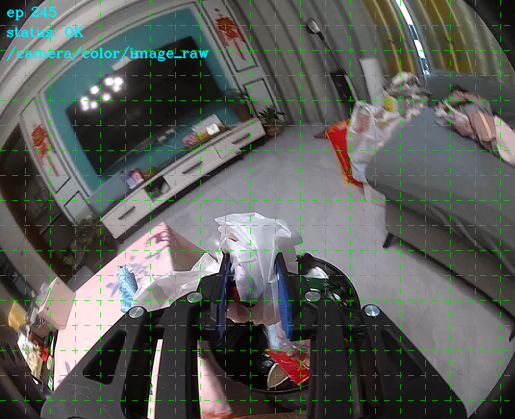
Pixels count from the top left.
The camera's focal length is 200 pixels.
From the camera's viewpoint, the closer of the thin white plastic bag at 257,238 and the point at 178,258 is the thin white plastic bag at 257,238.
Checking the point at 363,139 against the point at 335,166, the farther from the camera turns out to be the point at 335,166.
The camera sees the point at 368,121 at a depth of 65 centimeters.
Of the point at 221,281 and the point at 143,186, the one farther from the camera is the point at 143,186.
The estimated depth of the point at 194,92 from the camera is 188 centimeters.
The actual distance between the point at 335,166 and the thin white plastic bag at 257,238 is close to 136 centimeters.
